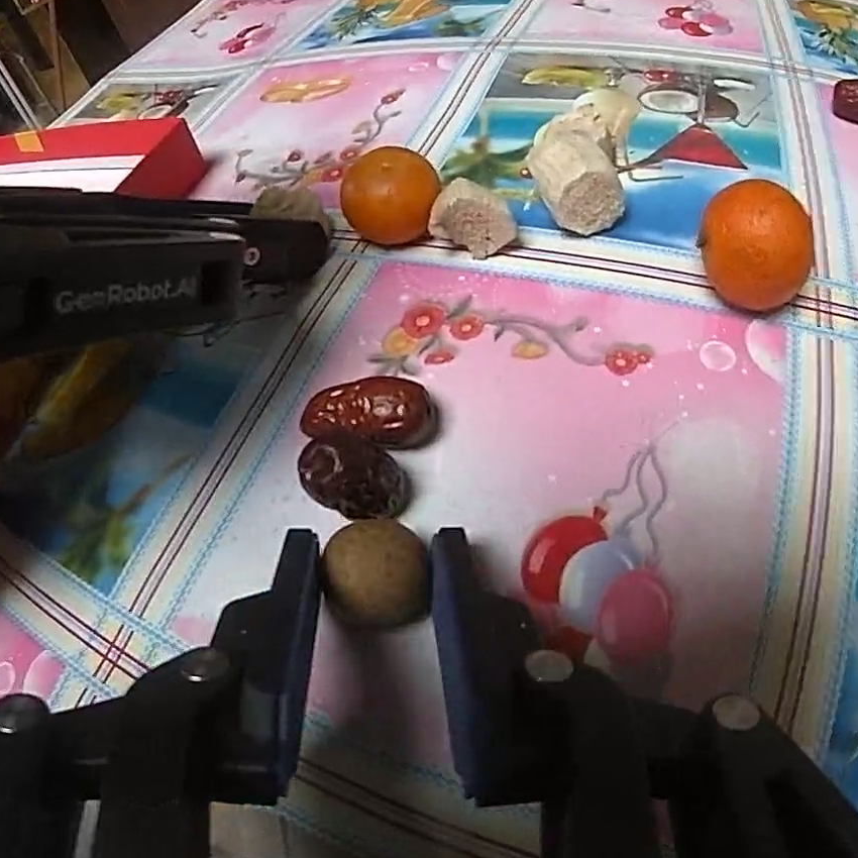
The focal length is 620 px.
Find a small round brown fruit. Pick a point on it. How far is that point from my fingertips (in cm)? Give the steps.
Where the fingertips would meet: pixel (375, 566), depth ≈ 12.9 cm
Small round brown fruit: pixel (374, 560), depth ≈ 11.5 cm
Ahead = object depth - fingertip depth = 11.5 - 12.9 = -1.4 cm
Right of the fingertips ≈ 0.0 cm
Down from the fingertips ≈ -0.5 cm
Total distance = sqrt(ahead^2 + right^2 + down^2) = sqrt((-1.4)^2 + 0.0^2 + (-0.5)^2) = 1.5 cm
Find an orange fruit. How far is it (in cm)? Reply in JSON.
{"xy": [756, 237], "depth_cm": 12.4}
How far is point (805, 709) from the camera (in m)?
0.086
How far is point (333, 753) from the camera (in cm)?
11.0
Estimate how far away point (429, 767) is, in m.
0.103
